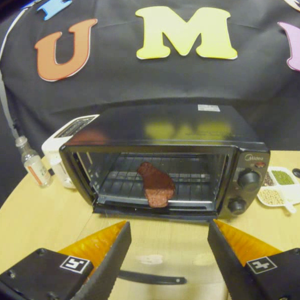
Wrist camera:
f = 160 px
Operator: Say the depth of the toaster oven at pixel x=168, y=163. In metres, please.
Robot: Maybe 0.434 metres.
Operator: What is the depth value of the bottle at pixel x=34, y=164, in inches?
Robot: Somewhere near 14.1 inches.
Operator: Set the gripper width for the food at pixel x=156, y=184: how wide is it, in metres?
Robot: Just about 0.061 metres.
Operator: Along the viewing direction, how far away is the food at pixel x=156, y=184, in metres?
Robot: Around 0.318 metres.
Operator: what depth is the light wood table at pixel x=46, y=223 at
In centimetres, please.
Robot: The depth is 28.2 centimetres.
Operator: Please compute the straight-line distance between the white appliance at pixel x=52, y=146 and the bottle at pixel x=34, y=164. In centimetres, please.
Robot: That's roughly 14.3 centimetres.
